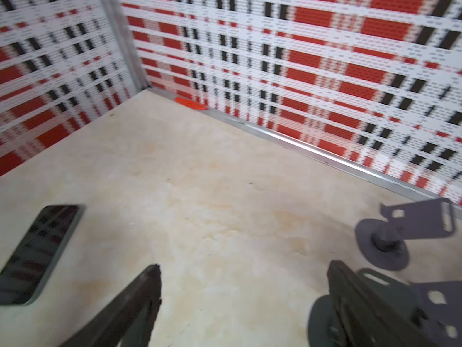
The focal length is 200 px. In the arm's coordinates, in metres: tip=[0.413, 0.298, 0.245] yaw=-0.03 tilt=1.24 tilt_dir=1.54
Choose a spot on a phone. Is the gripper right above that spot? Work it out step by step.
Phone: at (17, 287)
Going straight down, the gripper lands at: (241, 339)
Gap right in the image ≈ -0.327 m
Gap up in the image ≈ 0.054 m
Image right, in the arm's axes = (cos(yaw), sin(yaw)) = (cos(-0.03), sin(-0.03)) = (1.000, -0.030)
Image up, in the arm's axes = (-sin(yaw), cos(yaw)) = (0.030, 1.000)
Move = gap right × image right + gap up × image up = -0.327 × (1.000, -0.030) + 0.054 × (0.030, 1.000) = (-0.325, 0.064) m
New position = tip + move = (0.413, 0.298) + (-0.325, 0.064) = (0.088, 0.362) m
Length of the move = √((-0.325)² + 0.064²) = 0.331 m
Lined up (within 0.02 m)? 0.331 ≥ 0.02, so no
